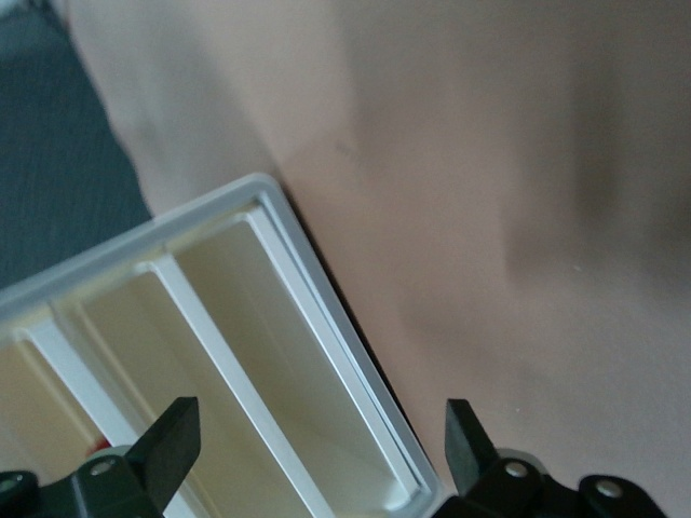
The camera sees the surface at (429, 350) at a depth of 24 cm.
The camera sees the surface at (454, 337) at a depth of 22 cm.
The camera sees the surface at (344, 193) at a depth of 23 cm.
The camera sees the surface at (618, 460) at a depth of 17 cm.
